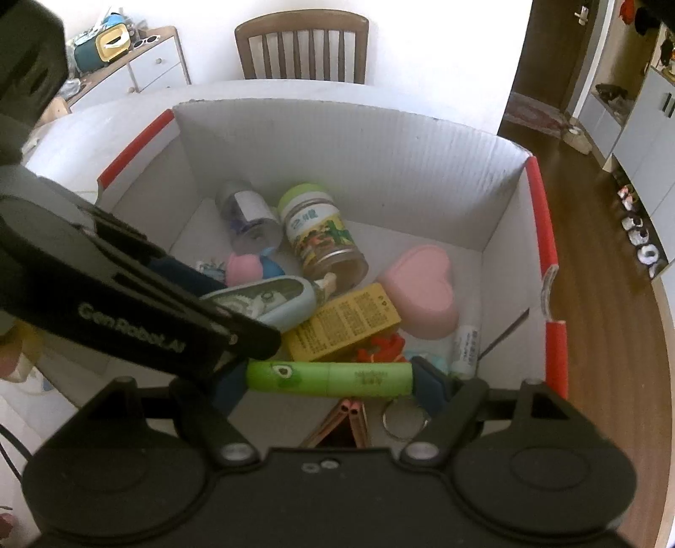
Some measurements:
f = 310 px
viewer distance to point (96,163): 366 mm
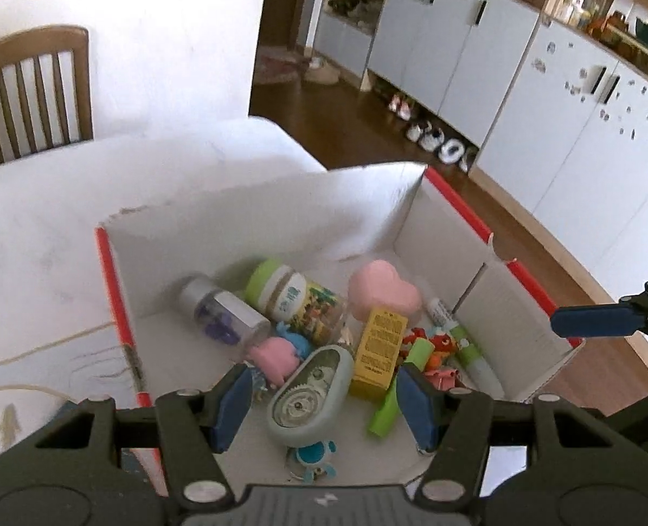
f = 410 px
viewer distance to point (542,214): 1739 mm
